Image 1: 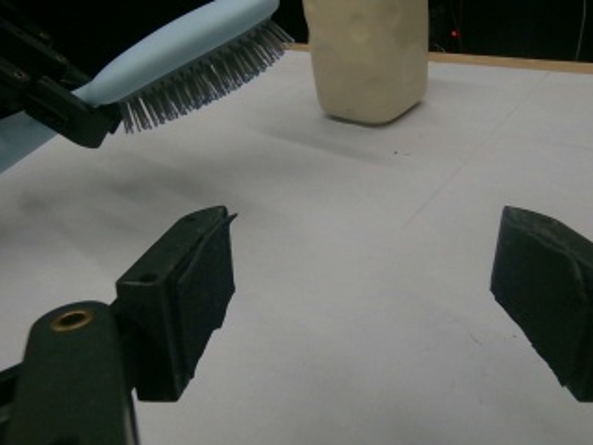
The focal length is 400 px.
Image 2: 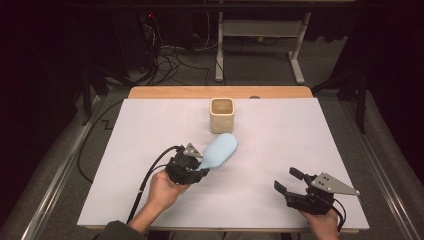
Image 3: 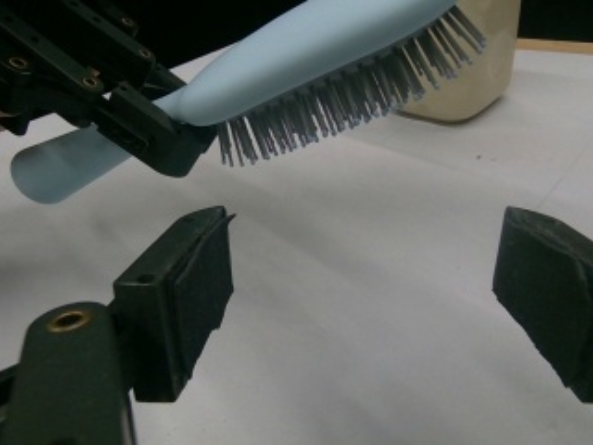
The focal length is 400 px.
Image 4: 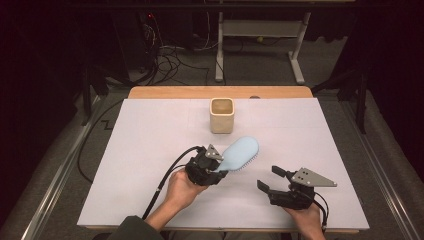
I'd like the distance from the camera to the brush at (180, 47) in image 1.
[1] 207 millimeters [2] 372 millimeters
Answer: 1
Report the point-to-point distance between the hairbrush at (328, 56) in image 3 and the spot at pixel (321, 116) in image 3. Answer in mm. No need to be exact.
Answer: 25 millimeters
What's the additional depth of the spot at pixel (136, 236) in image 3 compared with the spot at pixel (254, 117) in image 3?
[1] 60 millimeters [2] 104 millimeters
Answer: 2
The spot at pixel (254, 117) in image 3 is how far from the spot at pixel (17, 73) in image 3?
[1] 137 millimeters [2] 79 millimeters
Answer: 2
